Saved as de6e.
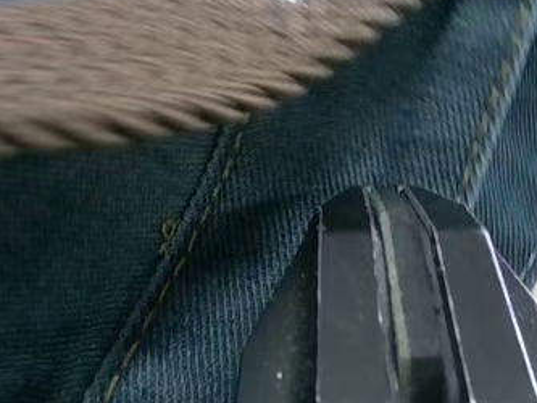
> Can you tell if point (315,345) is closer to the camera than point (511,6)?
yes
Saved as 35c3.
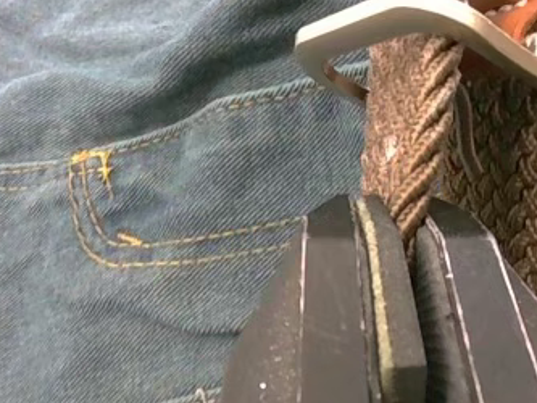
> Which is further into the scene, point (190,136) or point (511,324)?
point (190,136)
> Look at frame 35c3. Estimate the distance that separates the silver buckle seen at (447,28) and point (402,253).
~1 inch
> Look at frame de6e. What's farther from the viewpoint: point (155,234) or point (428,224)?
point (155,234)
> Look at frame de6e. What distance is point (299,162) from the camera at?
~4 inches
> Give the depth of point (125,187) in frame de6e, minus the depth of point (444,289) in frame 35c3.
1 inch
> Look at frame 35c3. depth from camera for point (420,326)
~3 inches
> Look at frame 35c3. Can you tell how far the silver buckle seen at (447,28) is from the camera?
~3 inches
